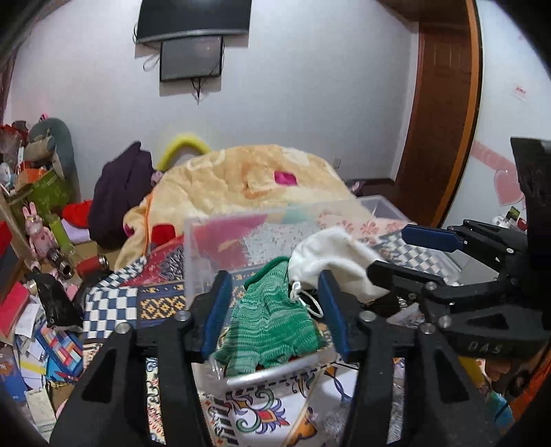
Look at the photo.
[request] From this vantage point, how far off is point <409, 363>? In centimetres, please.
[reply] approximately 5.8 centimetres
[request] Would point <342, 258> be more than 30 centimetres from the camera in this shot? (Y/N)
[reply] N
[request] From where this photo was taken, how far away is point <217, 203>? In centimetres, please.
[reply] approximately 62.8 centimetres
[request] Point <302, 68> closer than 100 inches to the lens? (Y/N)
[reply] Y
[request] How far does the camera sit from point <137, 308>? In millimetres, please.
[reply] approximately 188 millimetres
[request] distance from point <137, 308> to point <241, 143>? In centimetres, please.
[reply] approximately 142.0 centimetres
